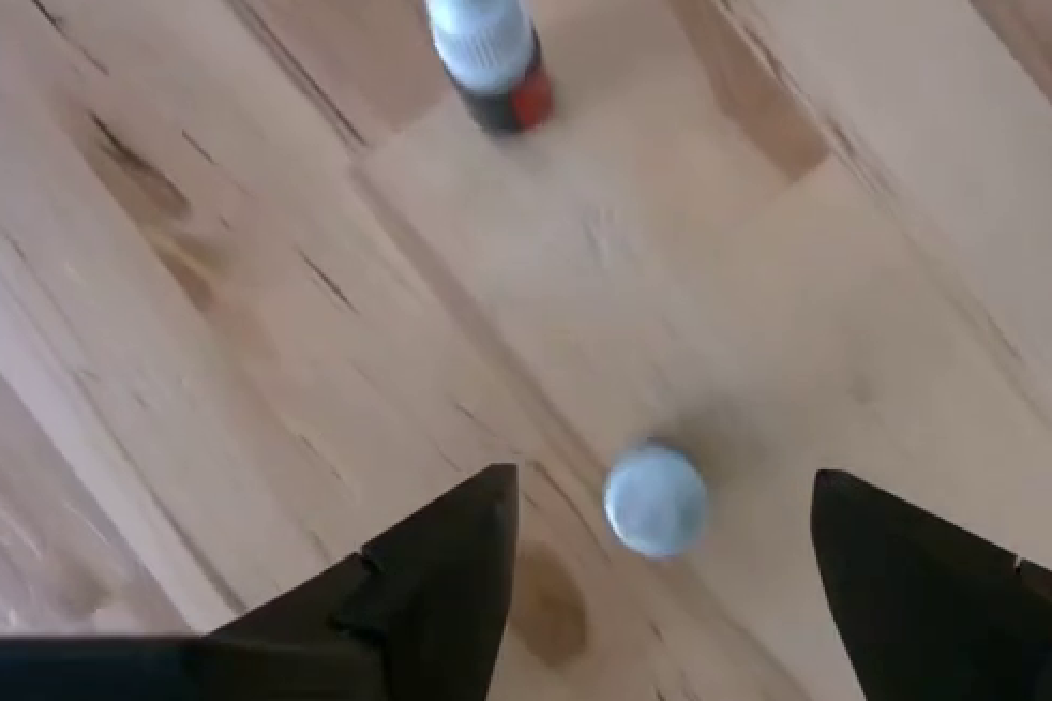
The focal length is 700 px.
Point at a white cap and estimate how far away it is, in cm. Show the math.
Location: (656, 487)
Edges: (605, 500), (705, 500)
Size in pixels = 705 - 605 = 100 px
Real size ≈ 1.7 cm
Distance from the camera = focal length · real size / size in pixels = 700 · 1.7 / 100 = 11.9 cm
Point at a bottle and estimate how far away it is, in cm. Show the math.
Location: (485, 35)
Edges: (447, 68), (538, 45)
Size in pixels = √((538 - 447)² + (68 - 45)²) = 94 px
Real size ≈ 1.7 cm
Distance from the camera = focal length · real size / size in pixels = 700 · 1.7 / 94 = 12.7 cm
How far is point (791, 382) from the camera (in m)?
0.153
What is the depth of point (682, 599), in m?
0.152
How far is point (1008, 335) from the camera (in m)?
0.152
